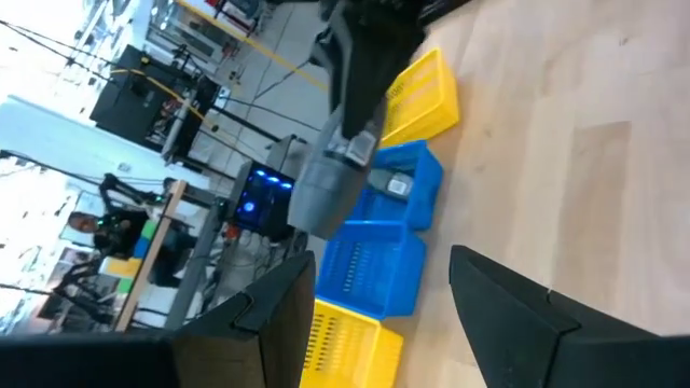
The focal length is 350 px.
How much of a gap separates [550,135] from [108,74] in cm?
285.5

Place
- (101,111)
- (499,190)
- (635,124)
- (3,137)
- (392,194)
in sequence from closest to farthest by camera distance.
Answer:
(635,124) → (499,190) → (392,194) → (101,111) → (3,137)

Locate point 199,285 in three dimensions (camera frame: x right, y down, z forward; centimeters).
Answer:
(-119.9, 71.1, 281.9)

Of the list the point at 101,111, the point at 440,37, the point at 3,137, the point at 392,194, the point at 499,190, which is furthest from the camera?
the point at 3,137

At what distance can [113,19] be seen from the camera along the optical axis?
4360mm

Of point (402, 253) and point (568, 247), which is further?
point (402, 253)

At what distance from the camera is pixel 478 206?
0.41 metres

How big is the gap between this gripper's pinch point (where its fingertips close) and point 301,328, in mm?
35

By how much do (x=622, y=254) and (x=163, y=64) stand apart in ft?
9.47

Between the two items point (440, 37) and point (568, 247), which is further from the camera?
point (440, 37)

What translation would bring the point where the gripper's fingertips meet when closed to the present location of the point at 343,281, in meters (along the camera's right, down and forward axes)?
(-0.017, 0.105, 0.405)

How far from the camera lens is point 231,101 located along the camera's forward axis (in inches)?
204.89

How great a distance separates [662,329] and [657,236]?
6.8 centimetres

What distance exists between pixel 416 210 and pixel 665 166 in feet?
0.75

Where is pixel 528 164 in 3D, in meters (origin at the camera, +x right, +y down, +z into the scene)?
(0.195, -0.036, 0.374)

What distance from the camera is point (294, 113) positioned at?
3.57 metres

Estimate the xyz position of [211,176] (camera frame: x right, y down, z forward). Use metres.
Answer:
(-1.312, -0.205, 3.362)

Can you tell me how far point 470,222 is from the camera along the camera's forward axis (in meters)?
0.40

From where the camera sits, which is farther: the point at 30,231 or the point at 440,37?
the point at 30,231

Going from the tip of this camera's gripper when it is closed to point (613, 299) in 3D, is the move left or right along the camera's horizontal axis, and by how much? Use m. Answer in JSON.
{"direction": "right", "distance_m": 0.199}

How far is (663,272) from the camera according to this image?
255 mm

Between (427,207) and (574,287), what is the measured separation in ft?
0.61

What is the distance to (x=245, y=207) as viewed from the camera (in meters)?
2.51

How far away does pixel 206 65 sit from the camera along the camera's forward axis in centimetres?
530.5

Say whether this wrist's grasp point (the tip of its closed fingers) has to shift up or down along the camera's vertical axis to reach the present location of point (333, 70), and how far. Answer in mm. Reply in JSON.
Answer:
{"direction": "up", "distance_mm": 113}

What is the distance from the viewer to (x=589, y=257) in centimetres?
29.6

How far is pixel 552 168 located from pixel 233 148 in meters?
3.60
